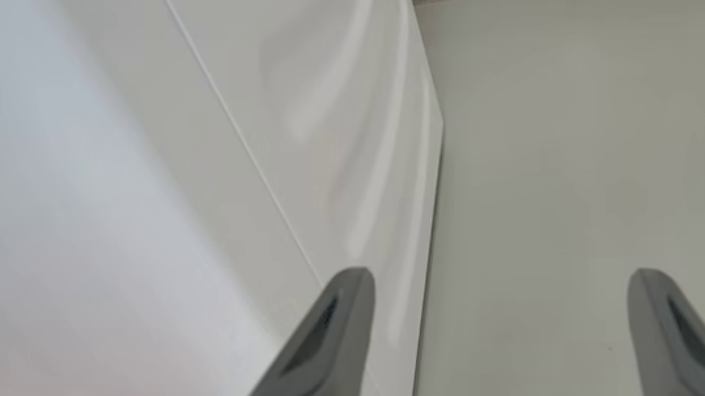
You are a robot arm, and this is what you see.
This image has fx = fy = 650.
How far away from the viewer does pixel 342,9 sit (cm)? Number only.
42.7

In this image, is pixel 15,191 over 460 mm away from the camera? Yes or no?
No.

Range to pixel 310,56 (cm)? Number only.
36.7

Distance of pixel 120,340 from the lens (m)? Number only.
0.319

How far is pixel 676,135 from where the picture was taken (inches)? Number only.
24.0

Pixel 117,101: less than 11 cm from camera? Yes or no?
No.

